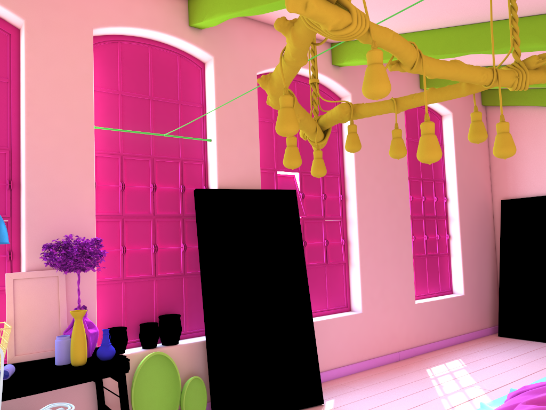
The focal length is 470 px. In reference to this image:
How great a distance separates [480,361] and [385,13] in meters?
4.46

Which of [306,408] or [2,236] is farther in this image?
[306,408]

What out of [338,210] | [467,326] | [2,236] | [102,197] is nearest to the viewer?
[2,236]

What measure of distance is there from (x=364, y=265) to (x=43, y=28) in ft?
14.3

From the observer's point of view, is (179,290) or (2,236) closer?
(2,236)

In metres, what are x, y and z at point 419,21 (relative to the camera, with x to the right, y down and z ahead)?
(1.43, -1.84, 4.59)

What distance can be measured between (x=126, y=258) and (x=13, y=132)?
1446mm

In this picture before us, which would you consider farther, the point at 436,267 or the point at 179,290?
the point at 436,267

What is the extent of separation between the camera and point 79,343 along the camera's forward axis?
3.35 m

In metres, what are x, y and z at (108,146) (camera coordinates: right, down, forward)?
(-1.54, -0.60, 4.42)

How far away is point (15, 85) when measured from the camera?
13.0ft

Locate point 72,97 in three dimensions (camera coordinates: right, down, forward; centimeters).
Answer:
(-172, -97, 405)

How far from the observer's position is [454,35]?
4623 mm

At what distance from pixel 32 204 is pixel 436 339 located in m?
5.63

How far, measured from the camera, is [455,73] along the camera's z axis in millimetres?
2158

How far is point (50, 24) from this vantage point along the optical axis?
3987mm

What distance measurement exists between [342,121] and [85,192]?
232cm

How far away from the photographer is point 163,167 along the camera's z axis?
4740mm

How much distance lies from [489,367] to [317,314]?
2225 mm

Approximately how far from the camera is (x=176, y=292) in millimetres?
4724

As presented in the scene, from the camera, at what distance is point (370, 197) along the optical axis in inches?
246

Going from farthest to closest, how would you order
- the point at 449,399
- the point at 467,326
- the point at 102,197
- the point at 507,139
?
the point at 467,326
the point at 449,399
the point at 102,197
the point at 507,139

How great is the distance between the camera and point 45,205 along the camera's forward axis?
386cm
